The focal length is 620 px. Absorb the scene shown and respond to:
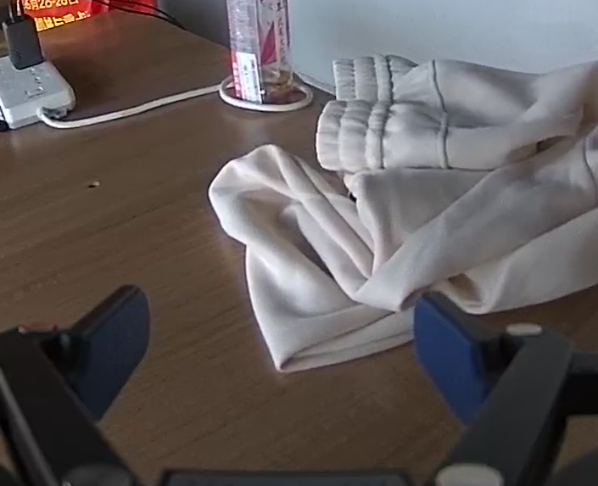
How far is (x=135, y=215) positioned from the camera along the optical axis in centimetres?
54.5

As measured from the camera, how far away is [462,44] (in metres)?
1.98

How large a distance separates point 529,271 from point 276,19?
420mm

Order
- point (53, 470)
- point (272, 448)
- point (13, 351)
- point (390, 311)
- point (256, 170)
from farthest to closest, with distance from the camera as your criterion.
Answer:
point (256, 170)
point (390, 311)
point (272, 448)
point (13, 351)
point (53, 470)

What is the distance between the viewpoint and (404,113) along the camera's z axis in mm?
437

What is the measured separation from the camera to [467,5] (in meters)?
1.89

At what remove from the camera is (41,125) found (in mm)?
711

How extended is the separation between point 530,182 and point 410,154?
0.276ft

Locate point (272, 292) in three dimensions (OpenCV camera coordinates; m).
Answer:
(-0.018, 0.034, 0.435)

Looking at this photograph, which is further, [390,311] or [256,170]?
[256,170]

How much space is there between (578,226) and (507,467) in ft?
1.12

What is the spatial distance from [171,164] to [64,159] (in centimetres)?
12.7

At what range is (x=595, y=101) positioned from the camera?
1.361ft

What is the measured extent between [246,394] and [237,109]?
16.31 inches

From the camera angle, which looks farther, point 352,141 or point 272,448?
point 352,141

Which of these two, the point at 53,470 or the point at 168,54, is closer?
the point at 53,470

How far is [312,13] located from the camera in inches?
98.43

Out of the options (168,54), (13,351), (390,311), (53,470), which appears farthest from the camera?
(168,54)

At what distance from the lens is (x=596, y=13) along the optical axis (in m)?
1.54

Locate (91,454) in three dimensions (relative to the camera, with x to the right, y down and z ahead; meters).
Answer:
(-0.023, 0.024, 0.066)

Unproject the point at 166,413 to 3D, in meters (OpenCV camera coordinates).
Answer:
(-0.078, 0.104, 0.365)

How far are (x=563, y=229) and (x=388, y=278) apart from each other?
0.11m

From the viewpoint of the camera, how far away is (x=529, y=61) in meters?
1.80
